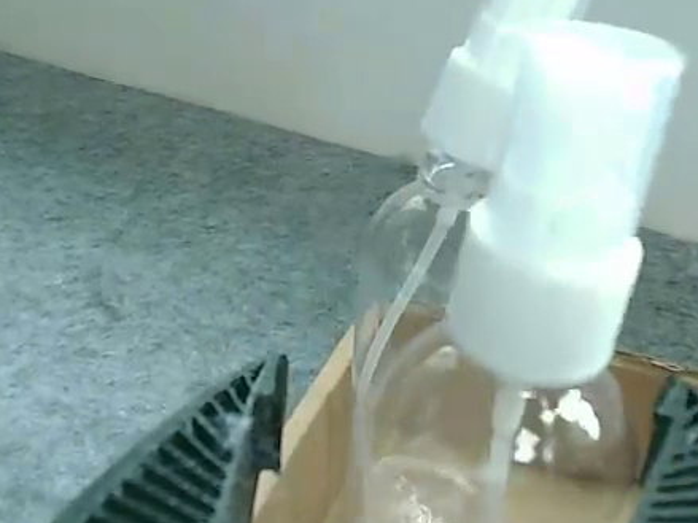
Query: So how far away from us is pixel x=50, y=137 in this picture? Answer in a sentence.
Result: That's 0.405 m.
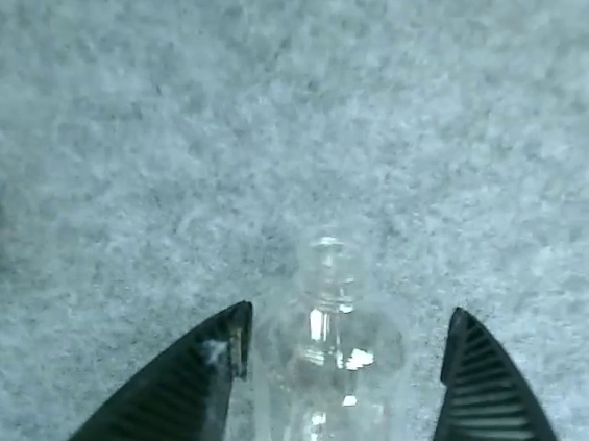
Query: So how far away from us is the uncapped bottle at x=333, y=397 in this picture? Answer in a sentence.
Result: That's 0.155 m.
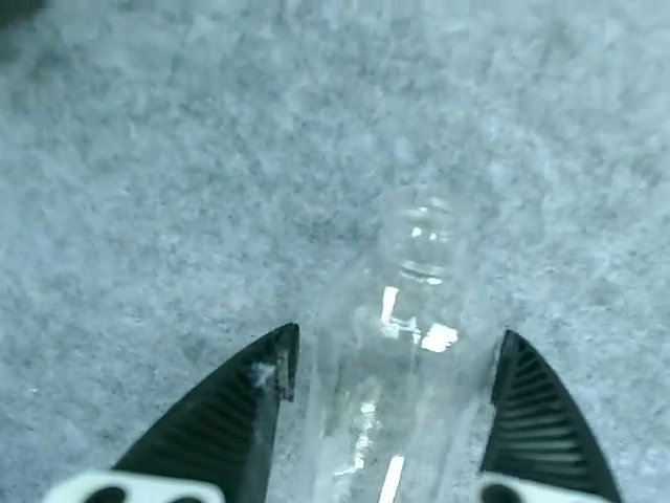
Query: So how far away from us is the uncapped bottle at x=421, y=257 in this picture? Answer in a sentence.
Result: That's 0.125 m.
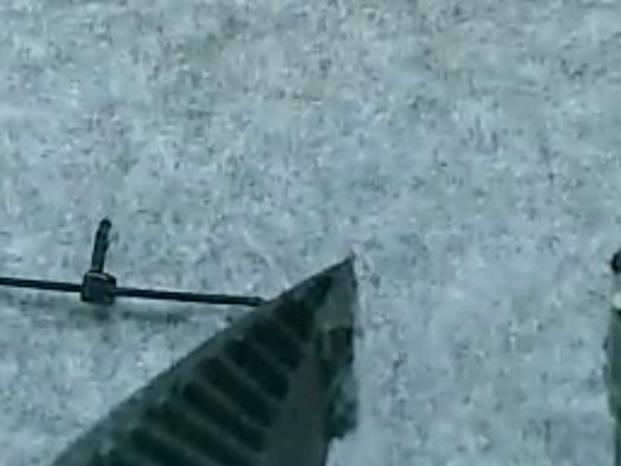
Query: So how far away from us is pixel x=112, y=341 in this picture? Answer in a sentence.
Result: That's 0.181 m.
